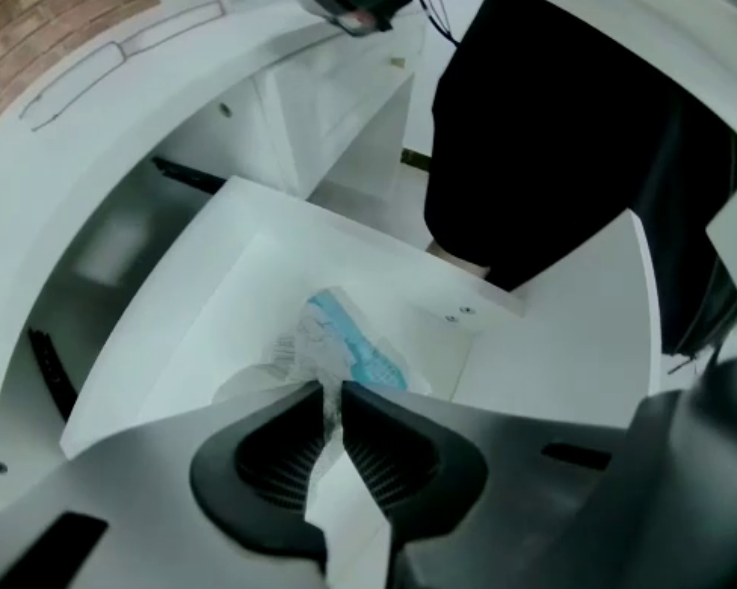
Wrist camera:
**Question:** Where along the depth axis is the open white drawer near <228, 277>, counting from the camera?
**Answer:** ~9.0 in

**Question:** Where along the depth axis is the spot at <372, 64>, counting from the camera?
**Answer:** ~8.5 in

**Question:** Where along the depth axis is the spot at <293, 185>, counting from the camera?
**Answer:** ~8.1 in

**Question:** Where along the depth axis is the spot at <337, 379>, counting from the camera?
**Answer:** ~4.6 in

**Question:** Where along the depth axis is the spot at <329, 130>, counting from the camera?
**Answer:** ~8.4 in

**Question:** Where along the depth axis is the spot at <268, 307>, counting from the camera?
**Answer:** ~9.0 in

